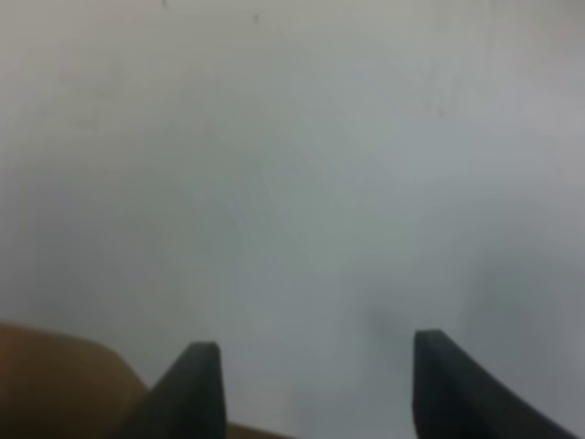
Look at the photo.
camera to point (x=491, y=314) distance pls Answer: about 342 millimeters
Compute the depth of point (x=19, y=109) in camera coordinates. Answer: about 383 millimeters
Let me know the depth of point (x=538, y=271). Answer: about 352 millimeters
